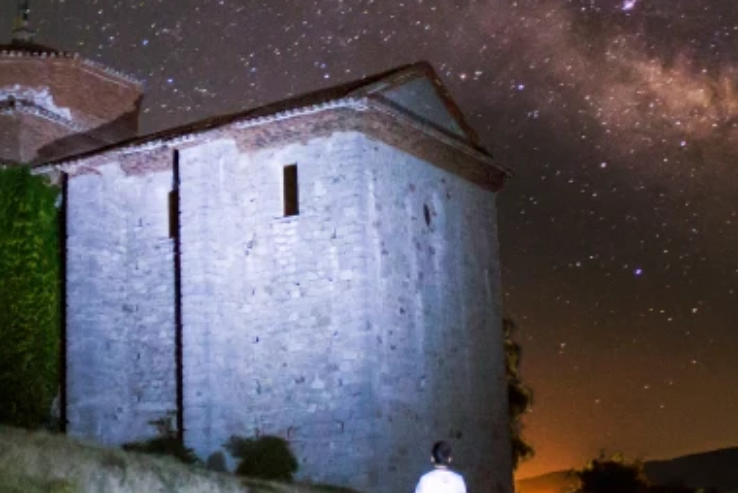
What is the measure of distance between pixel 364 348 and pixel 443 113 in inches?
246

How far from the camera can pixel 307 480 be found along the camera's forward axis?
2237 cm

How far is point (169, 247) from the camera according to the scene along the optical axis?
81.9ft

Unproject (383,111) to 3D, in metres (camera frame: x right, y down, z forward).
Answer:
(0.27, -2.54, 23.19)

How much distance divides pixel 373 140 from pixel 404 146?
1138 millimetres

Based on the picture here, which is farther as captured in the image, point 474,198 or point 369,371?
point 474,198

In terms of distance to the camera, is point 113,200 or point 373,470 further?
point 113,200

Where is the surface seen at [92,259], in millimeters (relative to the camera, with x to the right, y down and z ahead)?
(-5777, 266, 25640)

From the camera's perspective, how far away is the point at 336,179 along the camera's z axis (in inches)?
902

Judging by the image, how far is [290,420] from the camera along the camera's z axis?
74.4ft

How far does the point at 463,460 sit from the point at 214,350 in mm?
5260

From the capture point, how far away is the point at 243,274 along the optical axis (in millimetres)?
23528

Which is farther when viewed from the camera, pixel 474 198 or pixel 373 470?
pixel 474 198

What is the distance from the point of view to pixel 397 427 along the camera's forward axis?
73.5 feet

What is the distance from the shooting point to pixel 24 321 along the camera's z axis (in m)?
24.5

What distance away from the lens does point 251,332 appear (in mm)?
23288

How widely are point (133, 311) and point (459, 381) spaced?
673 cm

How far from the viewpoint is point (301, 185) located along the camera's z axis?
76.3 feet

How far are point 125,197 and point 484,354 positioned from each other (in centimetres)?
815

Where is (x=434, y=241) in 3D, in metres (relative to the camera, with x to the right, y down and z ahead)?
(1.28, -0.11, 24.63)

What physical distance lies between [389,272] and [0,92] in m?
12.4
